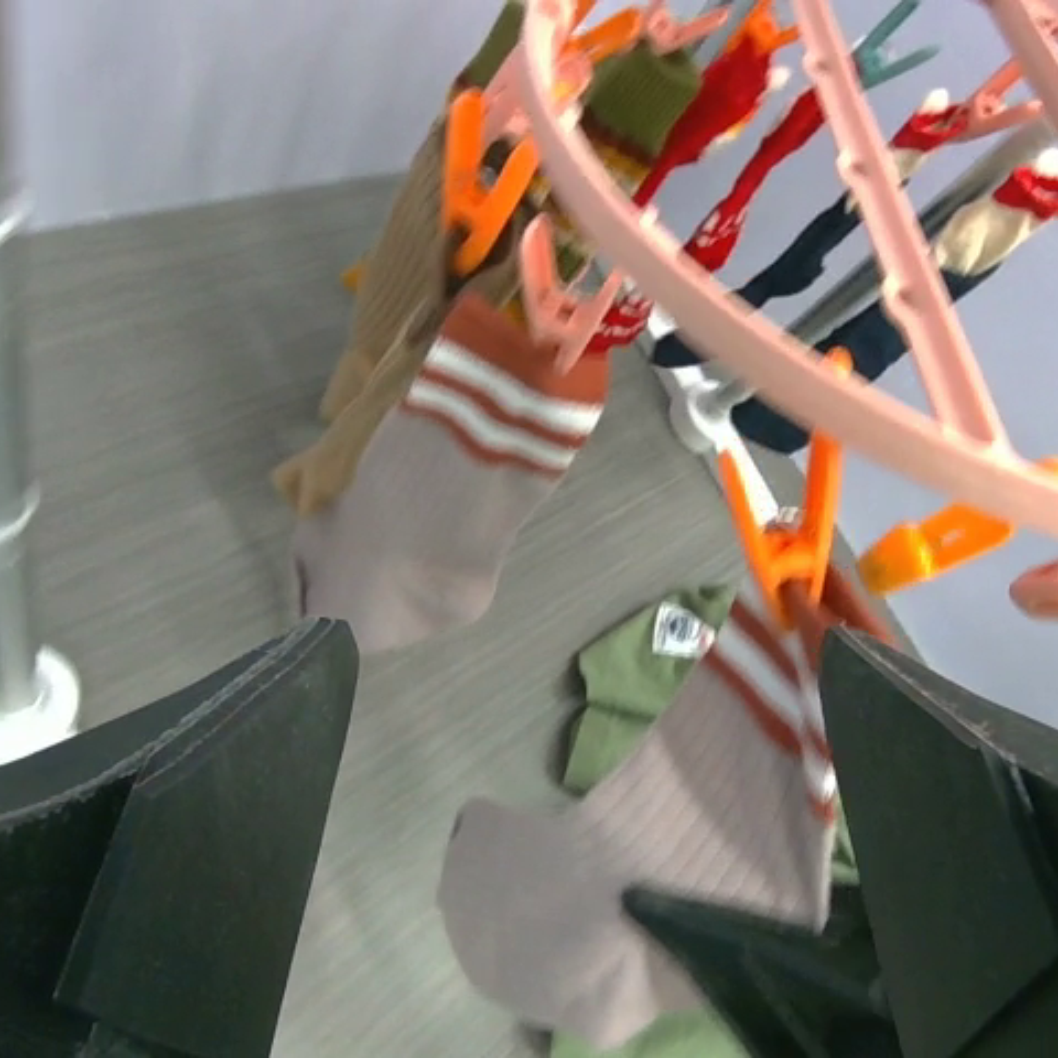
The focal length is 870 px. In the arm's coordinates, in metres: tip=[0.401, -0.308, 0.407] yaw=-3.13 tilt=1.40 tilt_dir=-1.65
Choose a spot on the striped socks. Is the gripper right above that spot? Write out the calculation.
Striped socks: at (461, 474)
Where the gripper would land: (241, 884)
Error right in the image ~ 0.028 m
Error up in the image ~ 0.132 m
Image right, in the arm's axes = (cos(yaw), sin(yaw)) = (cos(-3.13), sin(-3.13)) = (-1.000, -0.012)
Image up, in the arm's axes = (-sin(yaw), cos(yaw)) = (0.012, -1.000)
Move = error right * image right + error up * image up = 0.028 * (-1.000, -0.012) + 0.132 * (0.012, -1.000) = (-0.026, -0.132) m
Target = tip + move = (0.401, -0.308) + (-0.026, -0.132) = (0.375, -0.440) m
Length of the move = sqrt((-0.026)**2 + (-0.132)**2) = 0.135 m
Lined up (within 0.02 m)? 0.135 >= 0.02, so no
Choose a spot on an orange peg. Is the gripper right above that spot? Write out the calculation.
Orange peg: at (792, 541)
Where the gripper would land: (241, 884)
Error right in the image ~ 0.085 m
Error up in the image ~ 0.058 m
Image right, in the arm's axes = (cos(yaw), sin(yaw)) = (cos(-3.13), sin(-3.13)) = (-1.000, -0.012)
Image up, in the arm's axes = (-sin(yaw), cos(yaw)) = (0.012, -1.000)
Move = error right * image right + error up * image up = 0.085 * (-1.000, -0.012) + 0.058 * (0.012, -1.000) = (-0.084, -0.059) m
Target = tip + move = (0.401, -0.308) + (-0.084, -0.059) = (0.317, -0.367) m
Length of the move = sqrt((-0.084)**2 + (-0.059)**2) = 0.103 m
Lined up (within 0.02 m)? 0.103 >= 0.02, so no
